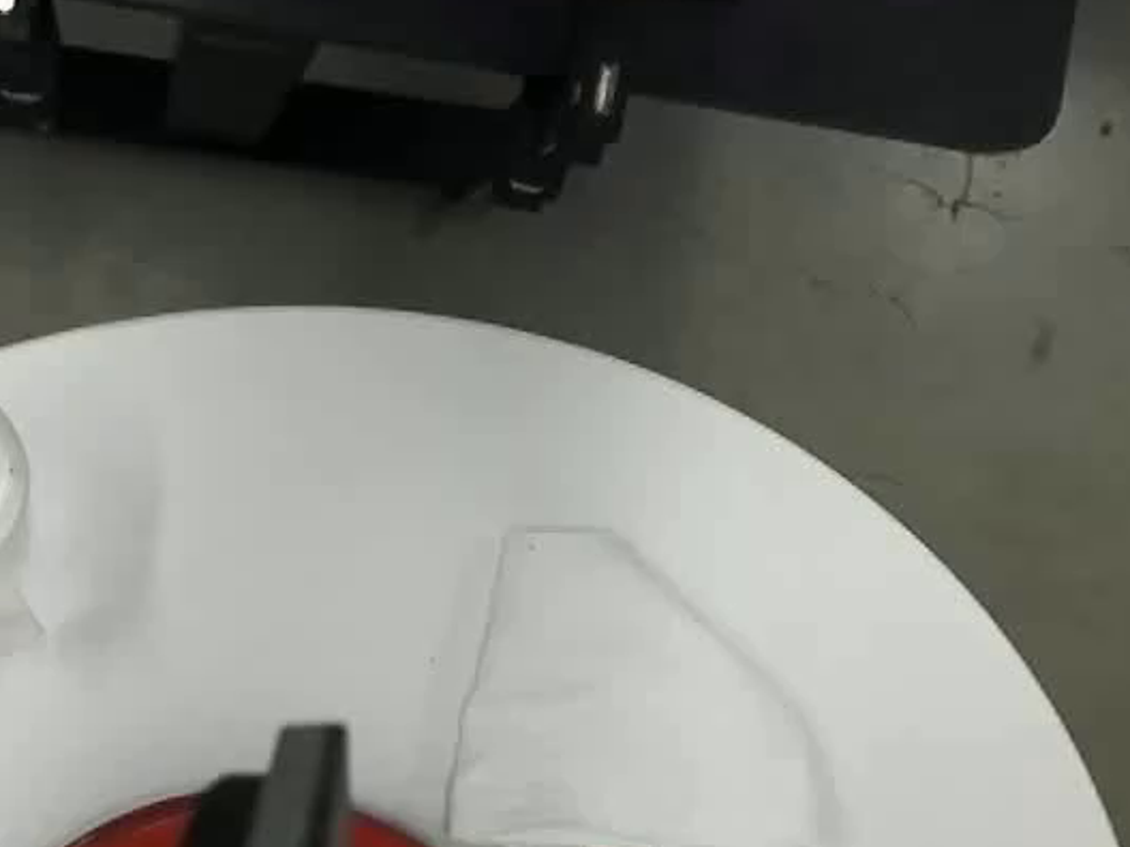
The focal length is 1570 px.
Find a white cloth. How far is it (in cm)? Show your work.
Pixel: (632, 790)
Endpoints: (479, 664), (820, 819)
Span in pixels = √((820 − 479)² + (819 − 664)²) = 375 px
Actual span ≈ 18.9 cm
Distance from the camera = focal length × actual span ÷ span in pixels = 1570 × 18.9 ÷ 375 = 79.1 cm
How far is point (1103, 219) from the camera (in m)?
1.637
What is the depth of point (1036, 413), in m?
1.652
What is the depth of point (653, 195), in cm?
153.3
